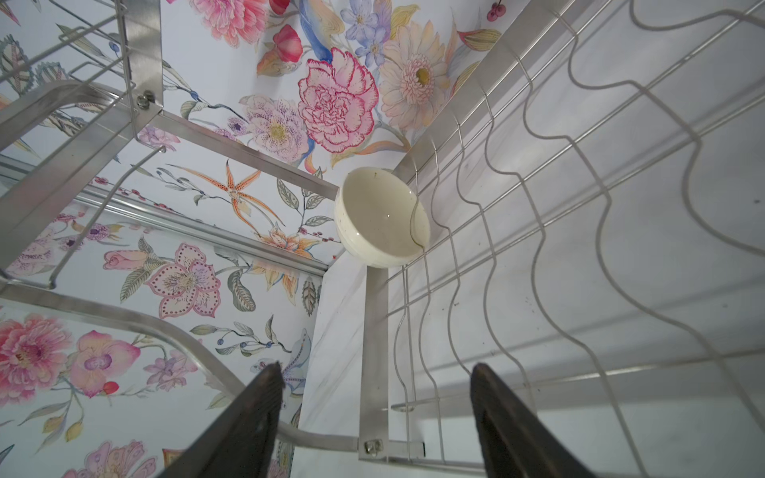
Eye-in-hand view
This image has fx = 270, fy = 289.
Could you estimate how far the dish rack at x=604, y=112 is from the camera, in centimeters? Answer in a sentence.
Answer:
The dish rack at x=604, y=112 is at a depth of 20.0 centimeters.
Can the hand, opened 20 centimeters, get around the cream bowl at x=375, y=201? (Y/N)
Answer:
Y
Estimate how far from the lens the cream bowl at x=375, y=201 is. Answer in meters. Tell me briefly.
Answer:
The depth of the cream bowl at x=375, y=201 is 0.317 meters.
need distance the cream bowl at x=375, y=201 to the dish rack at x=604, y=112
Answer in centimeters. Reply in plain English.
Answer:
Straight-line distance, the cream bowl at x=375, y=201 to the dish rack at x=604, y=112: 21.3 centimeters.
